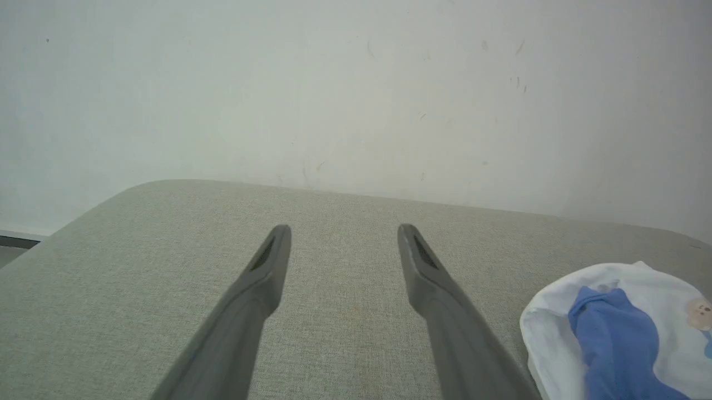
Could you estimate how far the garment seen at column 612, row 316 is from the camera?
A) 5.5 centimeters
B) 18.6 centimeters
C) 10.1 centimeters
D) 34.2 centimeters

B

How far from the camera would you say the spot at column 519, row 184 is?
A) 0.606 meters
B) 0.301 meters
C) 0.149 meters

A

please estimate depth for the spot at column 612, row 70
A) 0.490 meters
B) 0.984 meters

A

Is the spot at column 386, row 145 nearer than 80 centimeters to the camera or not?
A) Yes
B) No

A

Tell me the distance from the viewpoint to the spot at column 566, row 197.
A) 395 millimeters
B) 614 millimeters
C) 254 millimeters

B

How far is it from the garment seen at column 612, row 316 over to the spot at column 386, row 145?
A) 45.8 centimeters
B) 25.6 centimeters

A

